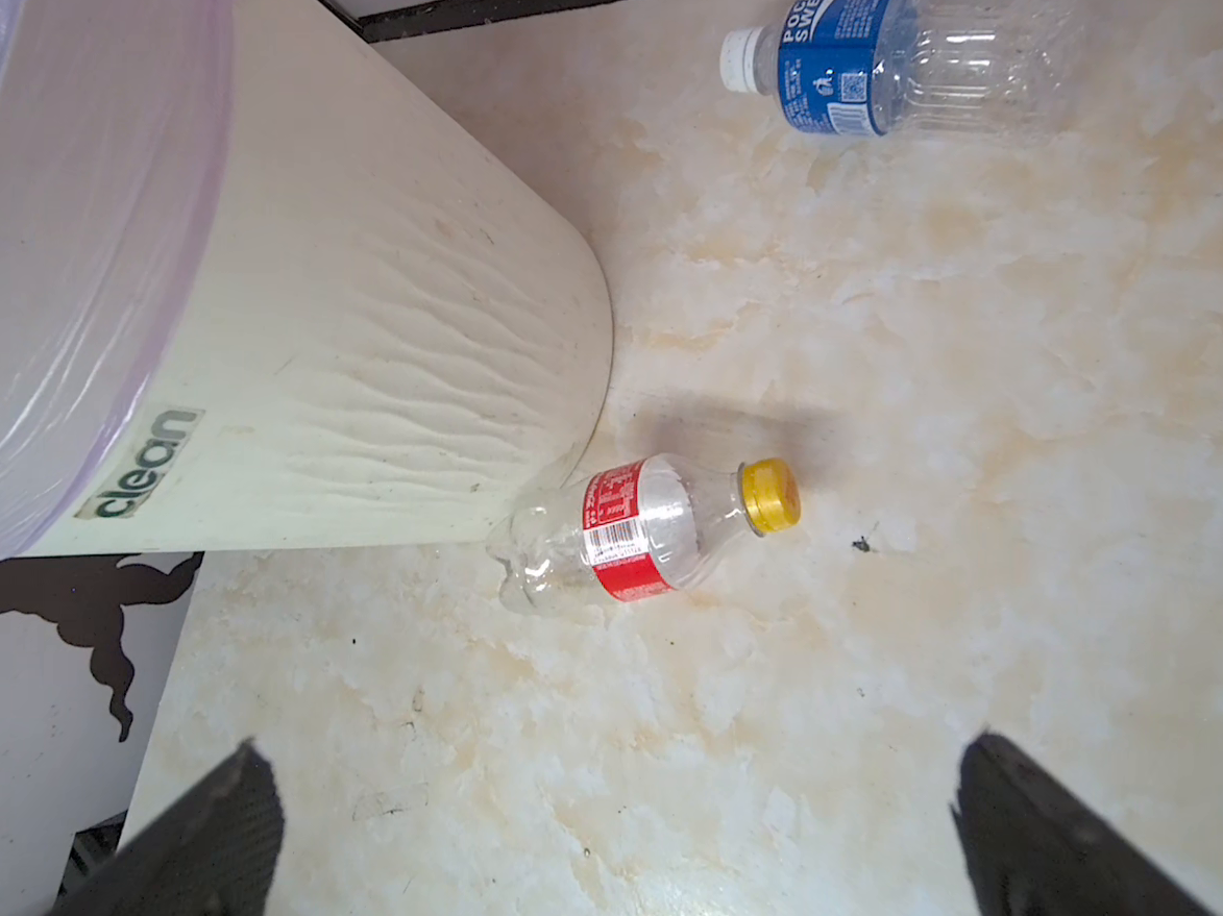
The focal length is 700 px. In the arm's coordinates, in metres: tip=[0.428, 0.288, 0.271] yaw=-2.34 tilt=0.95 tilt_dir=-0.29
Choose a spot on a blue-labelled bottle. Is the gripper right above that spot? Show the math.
Blue-labelled bottle: at (932, 55)
Spot straight below the gripper: (933, 685)
Offset right in the picture ~ 0.043 m
Offset up in the picture ~ 0.280 m
Picture right, in the arm's axes = (cos(yaw), sin(yaw)) = (cos(-2.34), sin(-2.34)) = (-0.696, -0.718)
Picture up, in the arm's axes = (-sin(yaw), cos(yaw)) = (0.718, -0.696)
Move = offset right * picture right + offset up * picture up = 0.043 * (-0.696, -0.718) + 0.280 * (0.718, -0.696) = (0.171, -0.226) m
New position = tip + move = (0.428, 0.288) + (0.171, -0.226) = (0.599, 0.062) m
Length of the move = sqrt(0.171**2 + (-0.226)**2) = 0.283 m
Lined up (within 0.02 m)? 0.283 >= 0.02, so no
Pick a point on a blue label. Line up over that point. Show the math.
Blue label: at (828, 38)
Spot straight below the gripper: (933, 685)
Offset right in the picture ~ 0.006 m (measured in the arm's xy plane; from this camera angle, the point appears left of the landing spot)
Offset up in the picture ~ 0.259 m
Picture right, in the arm's axes = (cos(yaw), sin(yaw)) = (cos(-2.34), sin(-2.34)) = (-0.696, -0.718)
Picture up, in the arm's axes = (-sin(yaw), cos(yaw)) = (0.718, -0.696)
Move = offset right * picture right + offset up * picture up = 0.006 * (-0.696, -0.718) + 0.259 * (0.718, -0.696) = (0.182, -0.185) m
New position = tip + move = (0.428, 0.288) + (0.182, -0.185) = (0.610, 0.103) m
Length of the move = sqrt(0.182**2 + (-0.185)**2) = 0.260 m
Lined up before the move (within 0.02 m)? 0.260 >= 0.02, so no
